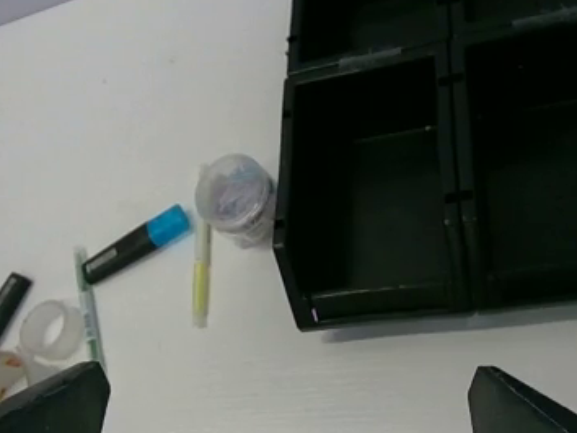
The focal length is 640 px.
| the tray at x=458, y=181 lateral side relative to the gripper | right |
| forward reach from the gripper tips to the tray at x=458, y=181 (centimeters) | 22.0 |
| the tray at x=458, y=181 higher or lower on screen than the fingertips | higher |
